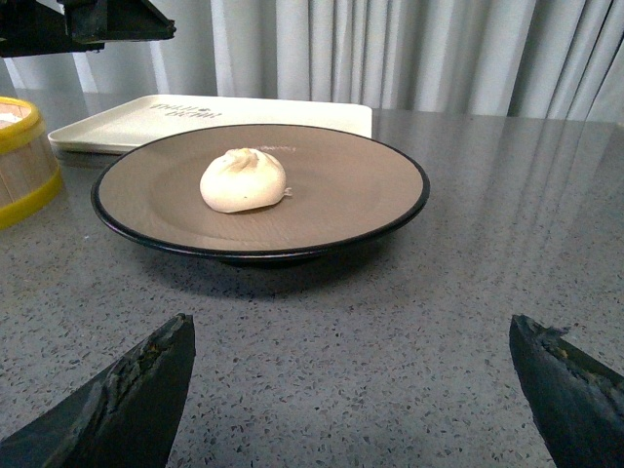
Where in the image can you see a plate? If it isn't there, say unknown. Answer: <409, 195>
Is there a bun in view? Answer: yes
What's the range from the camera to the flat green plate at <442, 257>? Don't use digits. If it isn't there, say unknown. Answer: unknown
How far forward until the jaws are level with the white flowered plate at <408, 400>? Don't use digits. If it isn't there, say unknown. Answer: unknown
